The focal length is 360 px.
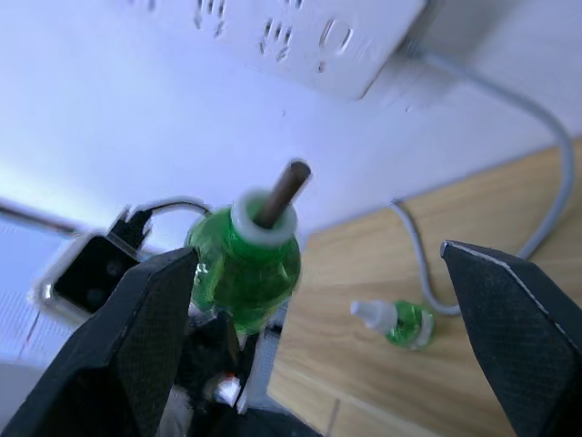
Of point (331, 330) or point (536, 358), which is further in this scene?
point (331, 330)

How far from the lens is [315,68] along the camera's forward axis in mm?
231

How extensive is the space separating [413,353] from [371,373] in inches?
2.83

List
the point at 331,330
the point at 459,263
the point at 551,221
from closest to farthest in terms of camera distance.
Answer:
the point at 459,263, the point at 551,221, the point at 331,330

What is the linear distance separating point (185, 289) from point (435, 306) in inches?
12.61

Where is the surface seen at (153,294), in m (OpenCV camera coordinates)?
(-0.028, 0.016, 0.071)

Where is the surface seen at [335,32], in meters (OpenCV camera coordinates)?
(0.026, -0.108, 0.206)

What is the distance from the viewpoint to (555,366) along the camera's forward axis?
0.062 m

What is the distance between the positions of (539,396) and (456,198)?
13.38 inches

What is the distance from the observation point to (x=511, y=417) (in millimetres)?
74

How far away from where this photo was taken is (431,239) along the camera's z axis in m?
0.394

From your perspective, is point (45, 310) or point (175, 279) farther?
point (45, 310)

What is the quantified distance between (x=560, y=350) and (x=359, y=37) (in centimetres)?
19.4

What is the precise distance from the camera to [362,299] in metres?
0.480

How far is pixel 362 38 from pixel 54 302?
9.02 inches

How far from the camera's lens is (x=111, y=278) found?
0.673 ft

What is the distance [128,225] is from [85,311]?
0.058 meters

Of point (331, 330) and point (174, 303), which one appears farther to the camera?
point (331, 330)

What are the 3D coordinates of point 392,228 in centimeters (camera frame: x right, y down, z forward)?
(13.2, 1.4, 46.0)

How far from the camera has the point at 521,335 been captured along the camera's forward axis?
0.230 feet

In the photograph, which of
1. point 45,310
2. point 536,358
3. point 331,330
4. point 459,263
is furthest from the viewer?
point 331,330

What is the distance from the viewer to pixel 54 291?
19.3 cm

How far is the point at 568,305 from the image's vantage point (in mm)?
66
